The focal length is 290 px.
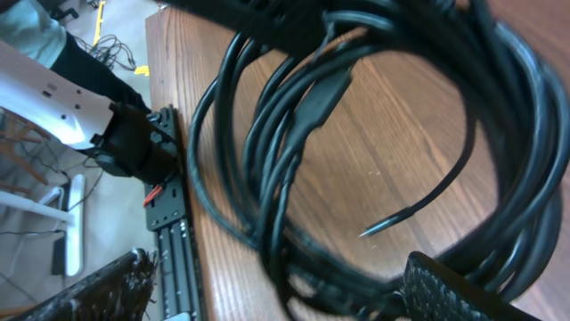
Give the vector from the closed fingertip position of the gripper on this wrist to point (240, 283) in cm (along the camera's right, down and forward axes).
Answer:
(-5.6, 13.3, 29.4)

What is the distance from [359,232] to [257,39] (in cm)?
32.0

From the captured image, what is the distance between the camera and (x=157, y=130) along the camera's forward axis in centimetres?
46.0

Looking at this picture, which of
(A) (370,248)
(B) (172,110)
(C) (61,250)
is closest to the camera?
(A) (370,248)

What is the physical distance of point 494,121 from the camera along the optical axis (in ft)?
0.32

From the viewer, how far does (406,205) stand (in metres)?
0.36

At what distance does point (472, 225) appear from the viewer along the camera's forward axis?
33.3 centimetres

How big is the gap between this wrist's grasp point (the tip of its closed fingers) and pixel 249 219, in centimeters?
2.9

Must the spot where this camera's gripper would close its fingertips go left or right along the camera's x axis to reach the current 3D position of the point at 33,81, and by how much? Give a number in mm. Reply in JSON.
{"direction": "left", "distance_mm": 253}

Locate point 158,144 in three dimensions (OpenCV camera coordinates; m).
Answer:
(-0.209, -0.024, 0.489)

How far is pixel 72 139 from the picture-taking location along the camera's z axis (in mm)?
335

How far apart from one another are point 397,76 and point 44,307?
48.7cm

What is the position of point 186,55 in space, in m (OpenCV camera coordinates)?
(-0.223, -0.239, 0.668)

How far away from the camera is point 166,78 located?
25.70 inches

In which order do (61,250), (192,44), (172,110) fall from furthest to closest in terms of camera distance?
(61,250), (192,44), (172,110)

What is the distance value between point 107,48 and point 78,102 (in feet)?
9.15

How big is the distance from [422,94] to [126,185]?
1.80 m

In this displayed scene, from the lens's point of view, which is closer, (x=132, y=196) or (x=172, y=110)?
(x=172, y=110)

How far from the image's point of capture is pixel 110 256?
5.136ft

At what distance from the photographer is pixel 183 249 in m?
0.42

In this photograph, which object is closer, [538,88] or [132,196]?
[538,88]

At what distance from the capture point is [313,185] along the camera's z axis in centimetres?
41.9

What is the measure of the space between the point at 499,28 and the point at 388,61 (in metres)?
0.42

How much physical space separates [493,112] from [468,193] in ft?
0.99

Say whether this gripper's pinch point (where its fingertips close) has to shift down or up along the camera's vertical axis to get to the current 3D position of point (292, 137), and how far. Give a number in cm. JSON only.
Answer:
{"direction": "up", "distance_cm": 4.3}

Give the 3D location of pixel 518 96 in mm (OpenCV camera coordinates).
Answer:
(75, -20, 91)

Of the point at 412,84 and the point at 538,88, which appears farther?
the point at 412,84
